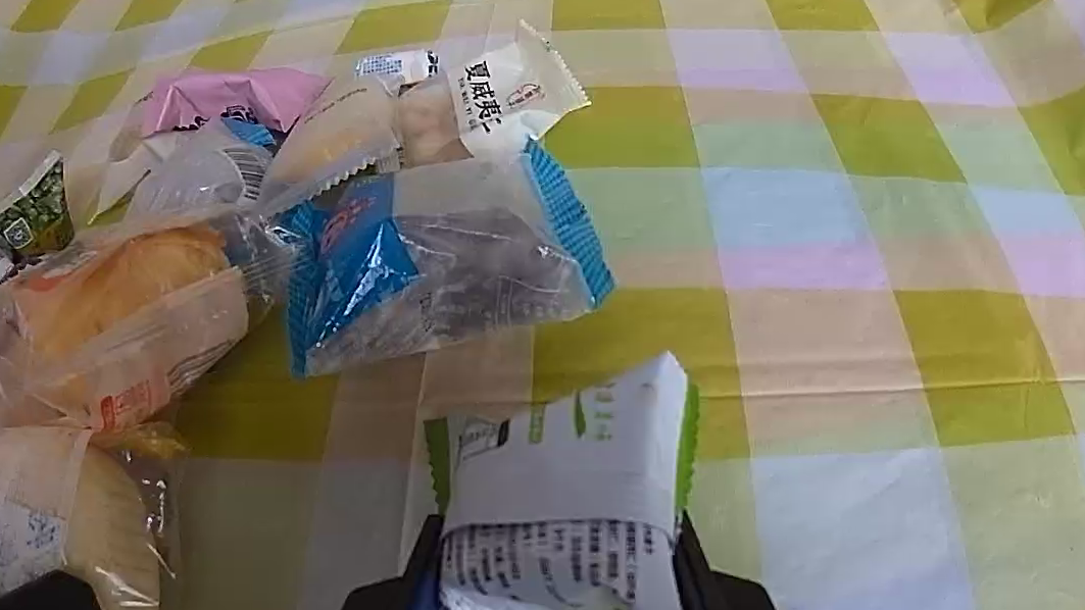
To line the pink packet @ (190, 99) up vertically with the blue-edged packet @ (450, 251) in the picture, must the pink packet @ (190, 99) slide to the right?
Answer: yes
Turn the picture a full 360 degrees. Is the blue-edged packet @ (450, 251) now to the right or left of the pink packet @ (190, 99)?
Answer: right
